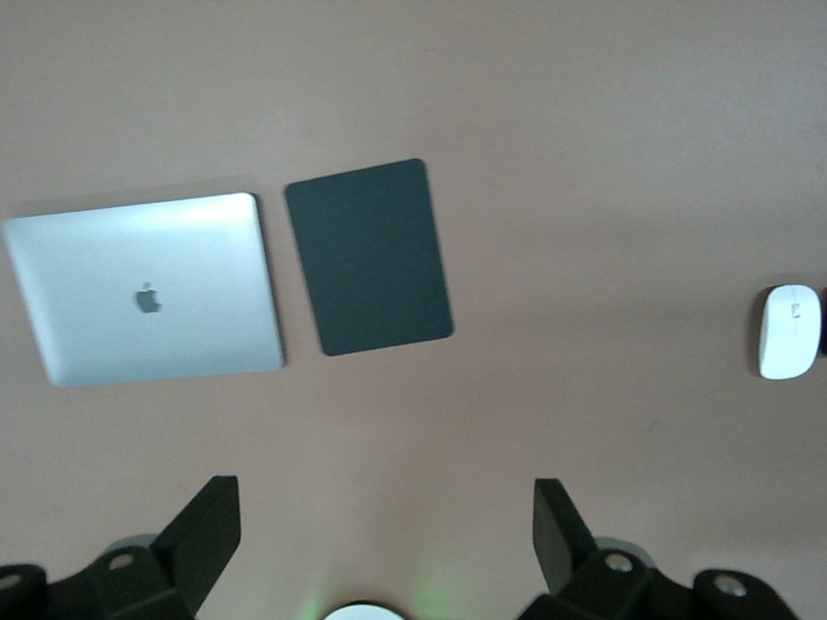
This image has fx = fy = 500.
### Compared to 4.9 in, is the laptop seen at (150, 291) wider?
Options: Yes | No
Yes

### Can you tell how far the laptop seen at (150, 291) is from the camera?
Options: 15.5 in | 23.3 in | 10.4 in | 6.9 in
23.3 in

### Tell me the distance from the viewpoint to the white mouse seen at (791, 328).
Options: 22.0 in | 38.5 in
22.0 in

### What's the as-the-crow-flies distance from the laptop seen at (150, 291) to the white mouse seen at (791, 328)?
Options: 29.1 in | 13.5 in
29.1 in

